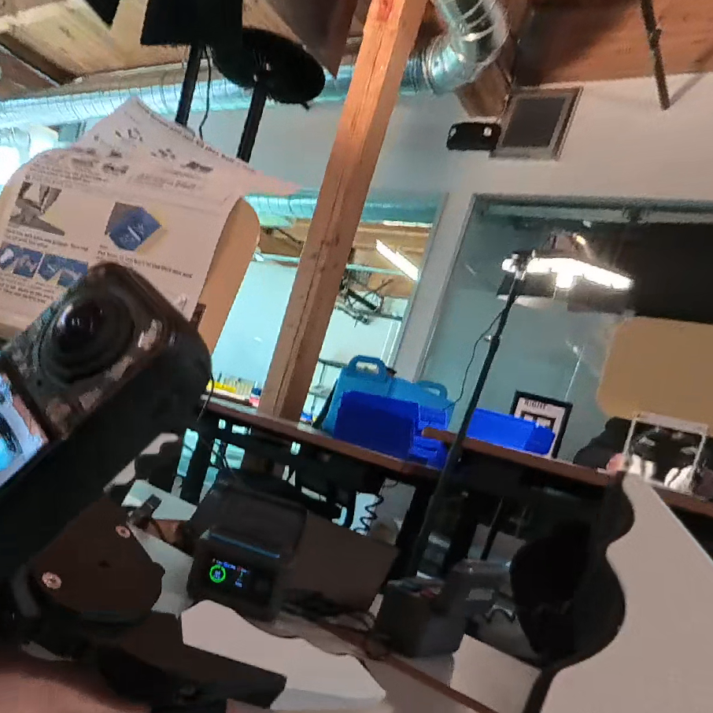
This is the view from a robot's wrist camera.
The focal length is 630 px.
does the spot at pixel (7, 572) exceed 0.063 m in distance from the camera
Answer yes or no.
yes
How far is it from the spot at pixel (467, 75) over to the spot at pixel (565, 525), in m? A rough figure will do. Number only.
2.50
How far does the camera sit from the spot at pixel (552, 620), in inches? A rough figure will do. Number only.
76
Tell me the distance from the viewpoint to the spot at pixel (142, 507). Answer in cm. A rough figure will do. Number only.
65
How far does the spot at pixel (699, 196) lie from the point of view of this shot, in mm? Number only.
3884
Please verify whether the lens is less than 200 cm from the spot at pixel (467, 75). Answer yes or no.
no
